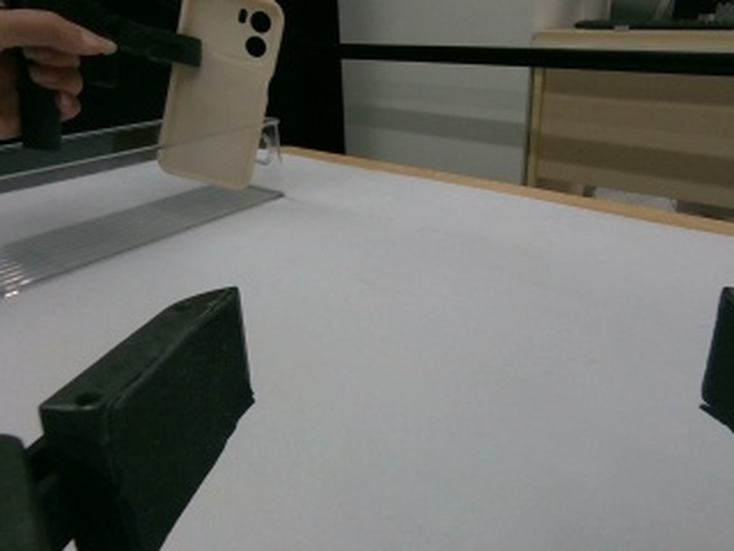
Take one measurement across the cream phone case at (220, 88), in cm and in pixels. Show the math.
Actual span ≈ 7.6 cm
Edge pixels: (171, 80), (264, 96)
Span in the image = √((264 − 171)² + (96 − 80)²) = 94 px
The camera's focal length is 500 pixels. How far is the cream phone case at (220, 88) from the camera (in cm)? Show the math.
Depth = focal length × actual span / span in the image = 500 × 7.6 / 94 = 40.4 cm
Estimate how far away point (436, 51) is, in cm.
126.0
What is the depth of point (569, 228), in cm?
41.4
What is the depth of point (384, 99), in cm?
175.4
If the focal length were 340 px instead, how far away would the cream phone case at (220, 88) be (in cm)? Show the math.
Depth = focal length × actual span / span in the image = 340 × 7.6 / 94 = 27.5 cm
